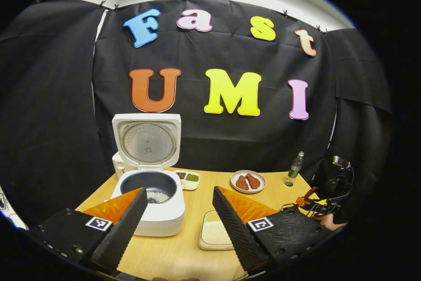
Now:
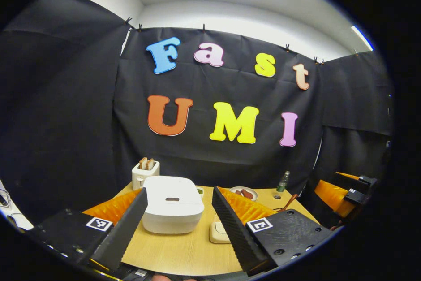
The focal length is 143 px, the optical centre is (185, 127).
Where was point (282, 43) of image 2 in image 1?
[279, 9]
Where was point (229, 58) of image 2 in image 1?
[219, 22]
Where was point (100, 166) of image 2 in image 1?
[87, 154]
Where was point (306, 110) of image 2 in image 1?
[316, 79]
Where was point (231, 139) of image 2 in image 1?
[230, 111]
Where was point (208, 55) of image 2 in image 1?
[193, 21]
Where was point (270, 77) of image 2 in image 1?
[270, 40]
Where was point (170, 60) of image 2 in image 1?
[150, 31]
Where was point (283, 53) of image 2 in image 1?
[281, 17]
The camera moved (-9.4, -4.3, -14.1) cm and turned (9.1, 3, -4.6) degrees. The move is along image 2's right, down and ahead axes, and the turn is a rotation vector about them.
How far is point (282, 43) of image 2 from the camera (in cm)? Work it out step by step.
Match in image 1: (279, 9)
Lens distortion: too large to triangulate
Estimated depth ≈ 84.7 cm
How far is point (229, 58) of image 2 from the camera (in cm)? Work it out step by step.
Match in image 1: (219, 22)
Lens distortion: too large to triangulate
Estimated depth ≈ 88.0 cm
